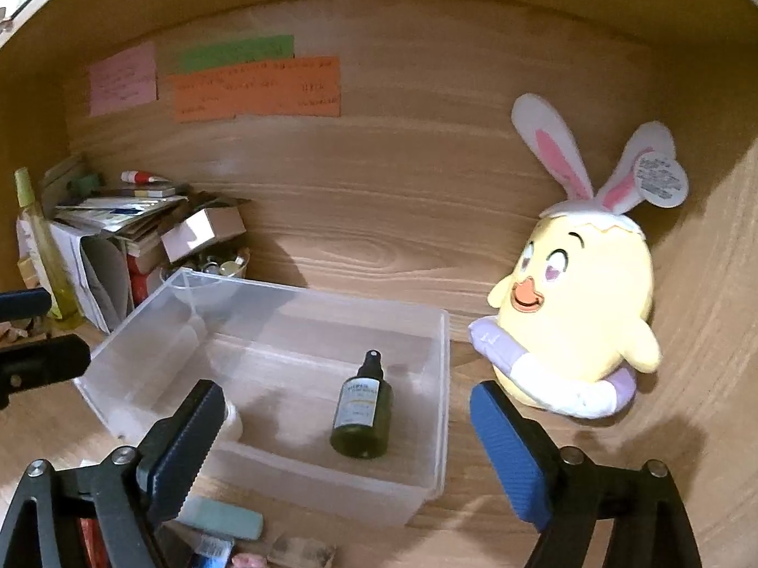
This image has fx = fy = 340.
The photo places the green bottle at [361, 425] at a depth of 22 centimeters.
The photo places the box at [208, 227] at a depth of 33 centimeters.
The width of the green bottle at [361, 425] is 4 centimeters.
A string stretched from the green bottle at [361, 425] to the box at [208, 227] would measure 25 centimeters.
